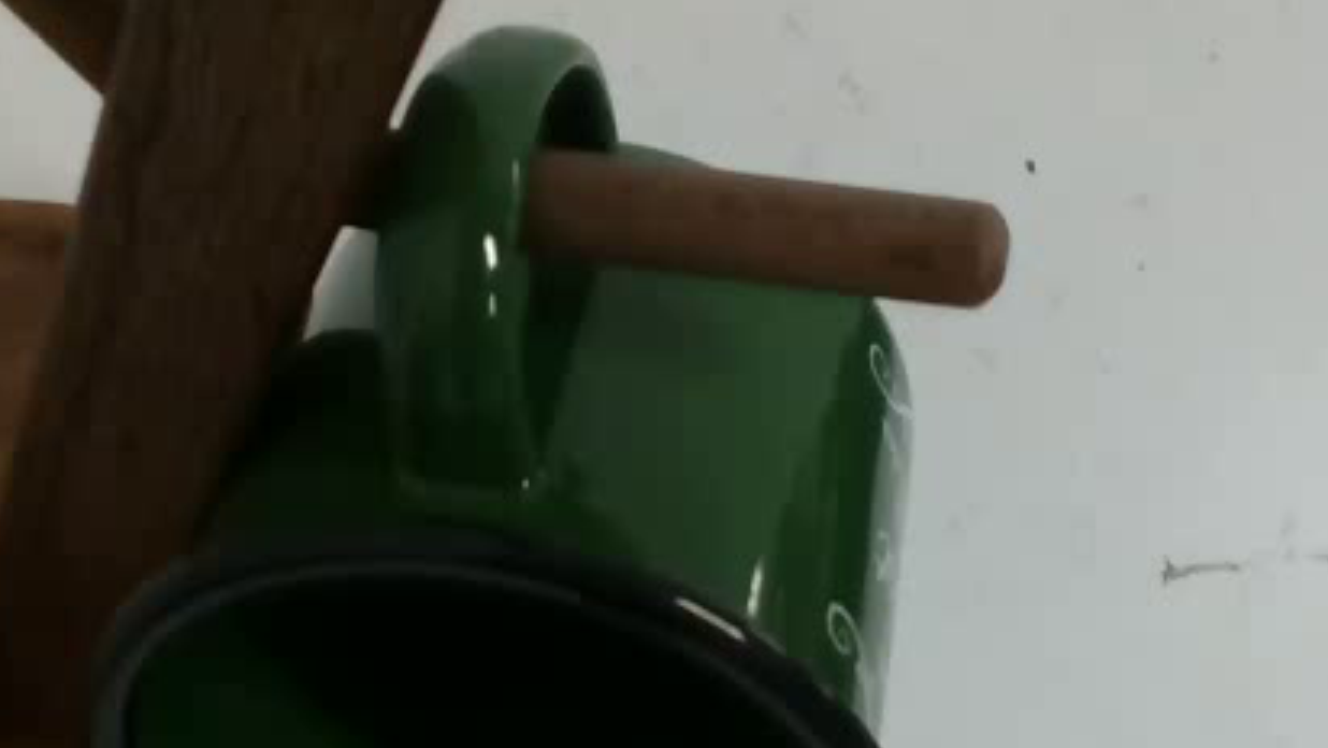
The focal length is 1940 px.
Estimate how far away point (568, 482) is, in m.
0.19
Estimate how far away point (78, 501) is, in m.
0.23
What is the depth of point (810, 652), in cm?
19.3
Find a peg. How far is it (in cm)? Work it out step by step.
Pixel: (765, 224)
Endpoints: (533, 192), (1005, 264)
Size in the image = sqrt((1005 - 533)^2 + (264 - 192)^2) = 477 px
Real size: about 4.4 cm
Depth = focal length * real size / size in the image = 1940 * 4.4 / 477 = 17.9 cm
